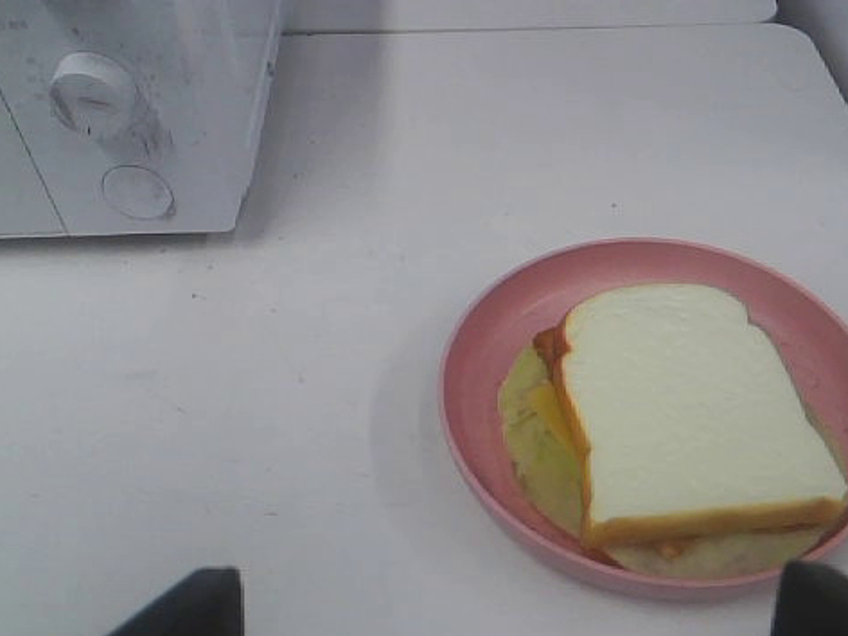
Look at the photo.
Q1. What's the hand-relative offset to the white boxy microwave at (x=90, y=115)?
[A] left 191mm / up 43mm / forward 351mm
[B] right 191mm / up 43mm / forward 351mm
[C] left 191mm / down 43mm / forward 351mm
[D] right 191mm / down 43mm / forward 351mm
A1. [A]

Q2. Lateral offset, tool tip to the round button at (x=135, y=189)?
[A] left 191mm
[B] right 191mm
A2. [A]

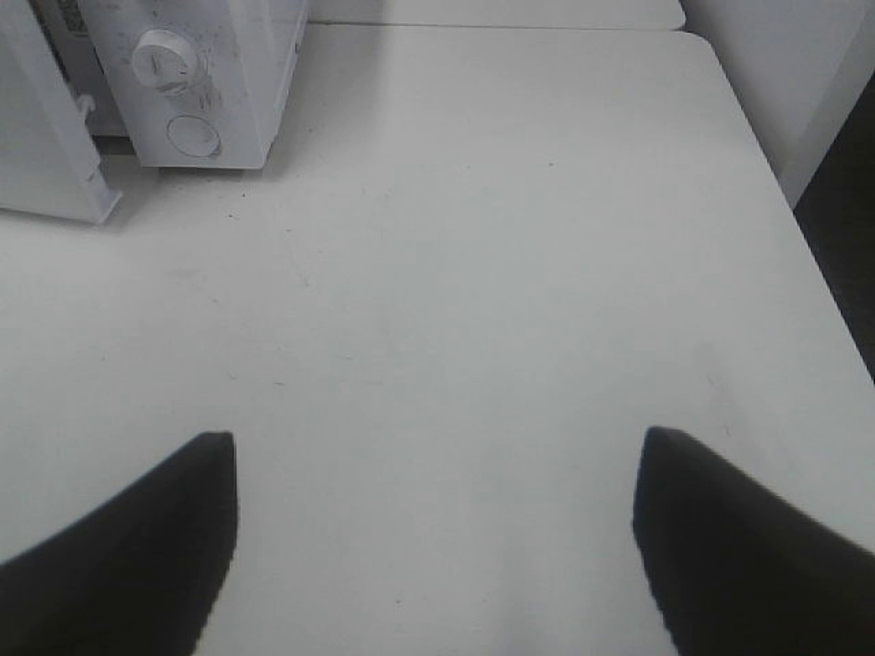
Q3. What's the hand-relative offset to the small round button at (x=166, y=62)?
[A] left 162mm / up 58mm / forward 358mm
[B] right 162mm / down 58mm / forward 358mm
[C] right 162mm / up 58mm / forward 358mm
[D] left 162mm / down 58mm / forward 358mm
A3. [A]

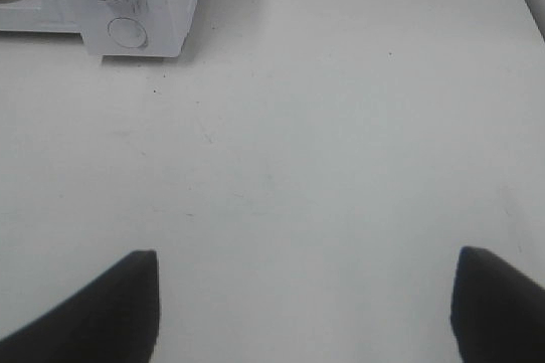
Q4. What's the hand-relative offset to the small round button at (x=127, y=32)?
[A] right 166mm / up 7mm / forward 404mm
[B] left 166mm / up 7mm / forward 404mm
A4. [B]

